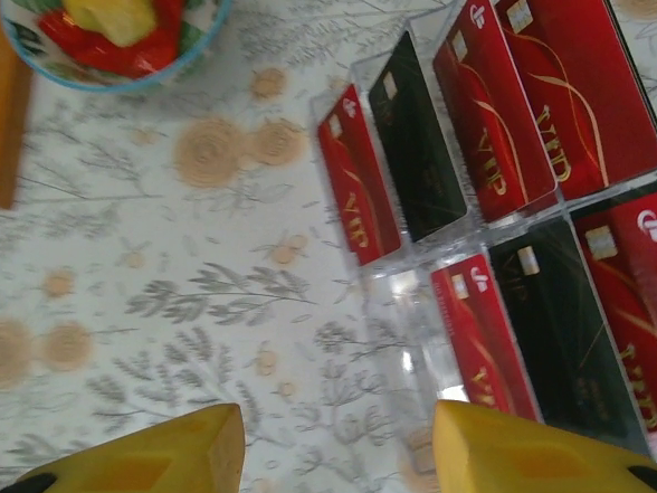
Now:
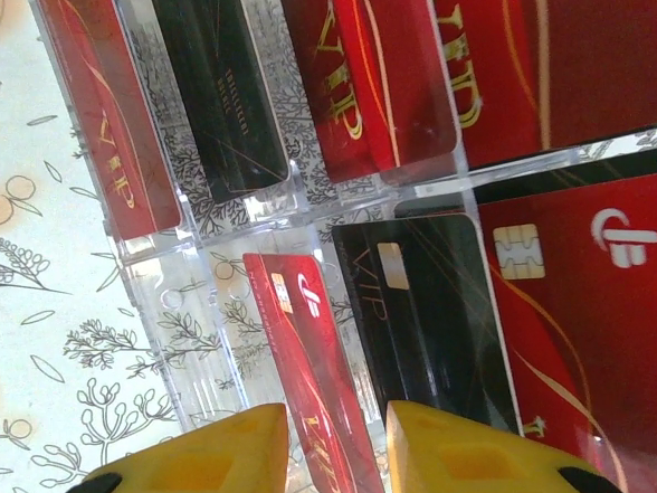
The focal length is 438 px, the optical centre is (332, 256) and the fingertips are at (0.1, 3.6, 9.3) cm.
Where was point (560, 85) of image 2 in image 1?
[608, 154]
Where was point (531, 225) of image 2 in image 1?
[606, 226]
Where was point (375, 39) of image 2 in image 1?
[511, 143]
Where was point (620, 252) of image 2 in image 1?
[655, 232]
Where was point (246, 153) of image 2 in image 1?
[440, 206]
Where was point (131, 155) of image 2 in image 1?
[369, 215]
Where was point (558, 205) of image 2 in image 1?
[618, 213]
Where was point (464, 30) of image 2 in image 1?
[557, 135]
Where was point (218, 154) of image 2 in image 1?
[419, 211]
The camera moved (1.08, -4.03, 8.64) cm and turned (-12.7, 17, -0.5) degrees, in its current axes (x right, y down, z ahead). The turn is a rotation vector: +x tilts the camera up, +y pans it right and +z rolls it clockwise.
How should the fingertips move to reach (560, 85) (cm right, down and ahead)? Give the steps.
In image 1: (608, 154)
Lens distortion: small
Corrected for the turn = (608, 154) rotated by (12.7, -17, 0.5) degrees = (465, 67)
Parallax in x = 465 - 560 = -95 px
Pixels from centre = 465 - 332 = 133 px
Depth = (focal length * move right - pixels from centre * move ahead) / parallax = (438 * 1.08 - 133 * 8.64) / (-95) = (473.04 - 1149.12) / (-95) = -676.08 / (-95) = 7.1 cm
Right of the camera = (x - centre x) * depth / focal length = (560 - 332) * 7.1 / 438 = 3.7 cm
Down from the camera = (y - centre y) * depth / focal length = (85 - 256) * 7.1 / 438 = -2.8 cm
From the fingertips = (right, down, depth) - fingertips = (3.7, -2.8, 7.1) - (0.1, 3.6, 9.3) = (3.6, -6.4, -2.2) cm
If I closed now, would that point be between the fingertips? no
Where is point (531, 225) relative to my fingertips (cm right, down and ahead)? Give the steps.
In image 1: (606, 226)
Lens distortion: small
Corrected for the turn = (606, 226) rotated by (12.7, -17, 0.5) degrees = (456, 137)
Parallax in y = 137 - 225 = -88 px
Pixels from centre = 137 - 256 = -119 px
Depth = (focal length * move down - pixels from centre * move ahead) / parallax = (438 * (-4.03) - (-119) * 8.64) / (-88) = (-1765.14 - (-1028.16)) / (-88) = -736.98 / (-88) = 8.4 cm
Right of the camera = (x - centre x) * depth / focal length = (531 - 332) * 8.4 / 438 = 3.8 cm
Down from the camera = (y - centre y) * depth / focal length = (225 - 256) * 8.4 / 438 = -0.6 cm
From the fingertips = (right, down, depth) - fingertips = (3.8, -0.6, 8.4) - (0.1, 3.6, 9.3) = (3.7, -4.2, -0.9) cm
If I closed now, would that point be between the fingertips? no
